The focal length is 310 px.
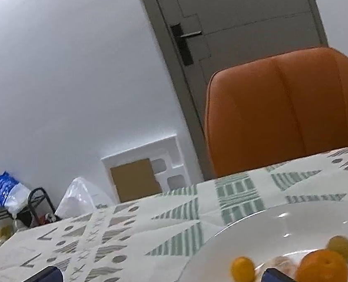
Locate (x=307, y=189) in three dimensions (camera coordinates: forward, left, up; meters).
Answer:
(0.375, -0.175, -0.058)

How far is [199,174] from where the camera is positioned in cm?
177.6

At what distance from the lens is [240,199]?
0.411 m

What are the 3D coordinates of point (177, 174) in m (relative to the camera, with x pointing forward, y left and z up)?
(1.755, -0.019, -0.189)

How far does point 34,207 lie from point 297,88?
5.490 feet

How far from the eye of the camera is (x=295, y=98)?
0.724 m

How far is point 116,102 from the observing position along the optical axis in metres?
1.714

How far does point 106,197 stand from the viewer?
173.3 cm

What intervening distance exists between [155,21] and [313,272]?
157.5 cm

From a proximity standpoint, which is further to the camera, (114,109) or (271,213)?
(114,109)

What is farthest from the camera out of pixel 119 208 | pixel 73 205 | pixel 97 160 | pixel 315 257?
pixel 97 160

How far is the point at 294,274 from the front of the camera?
0.720 ft

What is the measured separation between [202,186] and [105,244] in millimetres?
181

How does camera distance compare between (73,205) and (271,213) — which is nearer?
(271,213)

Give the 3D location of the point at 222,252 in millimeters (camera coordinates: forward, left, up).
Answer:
(275, -47, -104)

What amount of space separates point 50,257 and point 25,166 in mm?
1642

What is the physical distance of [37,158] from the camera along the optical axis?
1848 mm

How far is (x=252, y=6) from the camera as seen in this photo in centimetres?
151.0

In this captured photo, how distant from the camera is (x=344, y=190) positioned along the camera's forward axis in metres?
0.344

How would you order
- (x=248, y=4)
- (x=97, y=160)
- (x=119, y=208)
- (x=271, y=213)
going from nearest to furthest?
(x=271, y=213)
(x=119, y=208)
(x=248, y=4)
(x=97, y=160)

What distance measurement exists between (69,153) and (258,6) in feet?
4.494

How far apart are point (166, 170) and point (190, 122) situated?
303 millimetres

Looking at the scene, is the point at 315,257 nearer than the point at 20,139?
Yes
